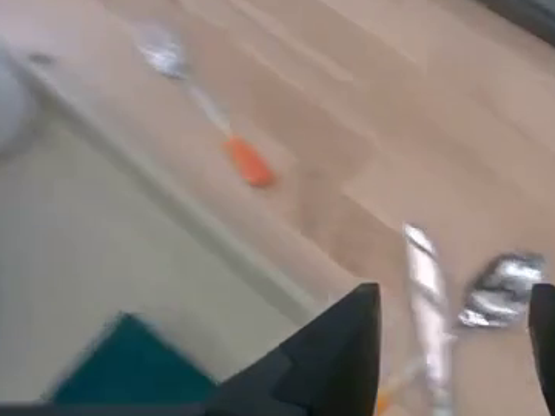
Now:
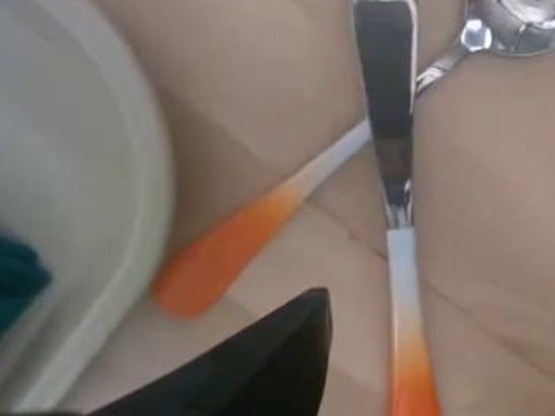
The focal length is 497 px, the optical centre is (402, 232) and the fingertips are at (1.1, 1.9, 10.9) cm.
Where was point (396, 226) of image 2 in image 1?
[439, 410]
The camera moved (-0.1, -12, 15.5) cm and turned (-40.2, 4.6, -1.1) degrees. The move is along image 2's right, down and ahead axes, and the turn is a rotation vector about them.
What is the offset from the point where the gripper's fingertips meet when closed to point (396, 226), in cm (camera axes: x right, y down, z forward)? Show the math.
Same point in image 1: (439, 410)
Lens distortion: small
With the camera's turn undone = (439, 410) rotated by (40.2, -4.6, 1.1) degrees = (397, 46)
Disparity in y = 46 − 226 = -180 px
Pixels from centre = 46 − 232 = -186 px
Depth = (focal length × move down − pixels from centre × move ahead) / disparity = (497 × (-12) − (-186) × 15.5) / (-180) = (-5964 − (-2883)) / (-180) = -3081 / (-180) = 17.1 cm
Right of the camera = (x − centre x) × depth / focal length = (396 − 402) × 17.1 / 497 = -0.2 cm
Down from the camera = (y − centre y) × depth / focal length = (226 − 232) × 17.1 / 497 = -0.2 cm
From the fingertips = (right, down, depth) − fingertips = (-0.2, -0.2, 17.1) − (1.1, 1.9, 10.9) = (-1.3, -2.1, 6.2) cm
Between the fingers? no
